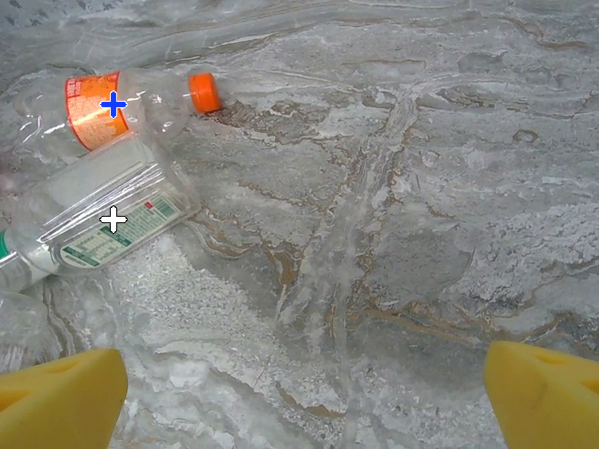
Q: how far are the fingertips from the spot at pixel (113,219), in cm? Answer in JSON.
{"estimate_cm": 18.2}

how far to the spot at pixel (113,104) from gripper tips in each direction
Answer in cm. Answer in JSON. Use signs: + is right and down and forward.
{"right_cm": -14.3, "down_cm": -3.7, "forward_cm": 22.1}

